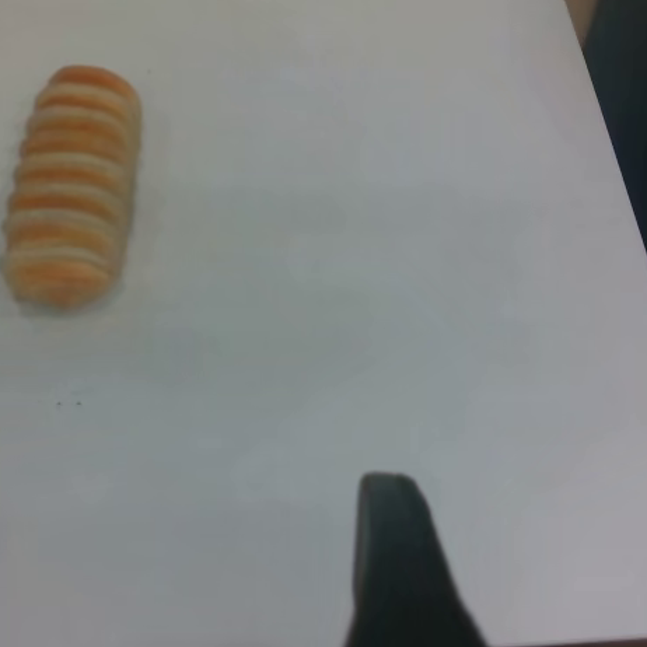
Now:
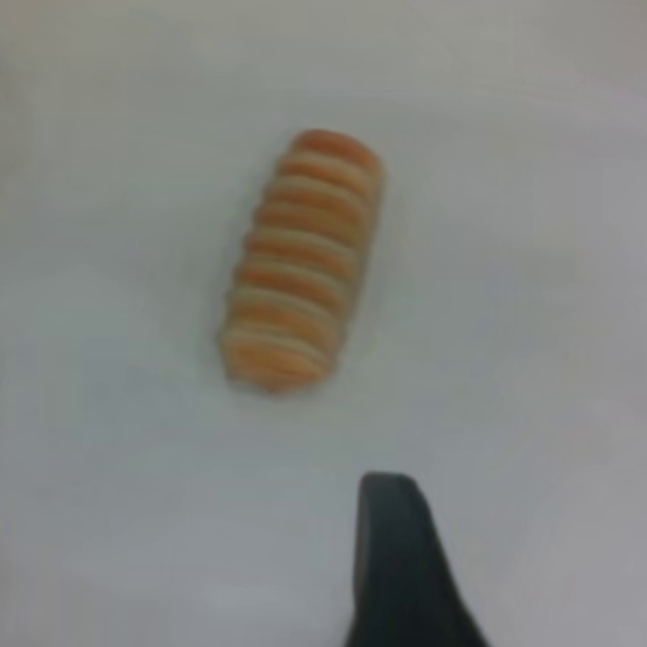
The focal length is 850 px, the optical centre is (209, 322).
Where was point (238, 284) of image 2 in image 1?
[13, 212]
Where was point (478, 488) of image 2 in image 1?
[265, 364]
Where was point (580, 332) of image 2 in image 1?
[334, 222]
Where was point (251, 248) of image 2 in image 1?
[22, 178]
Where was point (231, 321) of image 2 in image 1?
[12, 246]
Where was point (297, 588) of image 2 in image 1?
[113, 482]
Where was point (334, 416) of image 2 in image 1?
[128, 325]
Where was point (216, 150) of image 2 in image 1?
out of view
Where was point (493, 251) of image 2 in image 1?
[251, 164]
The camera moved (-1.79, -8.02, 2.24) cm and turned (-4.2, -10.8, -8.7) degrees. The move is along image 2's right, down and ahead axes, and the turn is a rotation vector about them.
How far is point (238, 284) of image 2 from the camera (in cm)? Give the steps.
Match in image 1: (13, 212)
Lens distortion: small
Corrected for the turn = (13, 212) rotated by (4.2, 10.8, 8.7) degrees = (198, 135)
Shift in y = 135 - 284 = -149 px
Pixels from centre = 135 - 322 = -187 px
Depth = (focal length * move down - pixels from centre * move ahead) / shift = (850 * (-8.02) - (-187) * 2.24) / (-149) = (-6817 - (-418.88)) / (-149) = -6398.12 / (-149) = 42.9 cm
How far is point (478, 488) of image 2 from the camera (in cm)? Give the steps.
Match in image 1: (265, 364)
Lens distortion: small
Corrected for the turn = (265, 364) rotated by (4.2, 10.8, 8.7) degrees = (427, 323)
Shift in y = 323 - 488 = -165 px
Pixels from centre = 323 - 322 = 1 px
Depth = (focal length * move down - pixels from centre * move ahead) / shift = (850 * (-8.02) - 1 * 2.24) / (-165) = (-6817 - 2.24) / (-165) = -6819.24 / (-165) = 41.3 cm
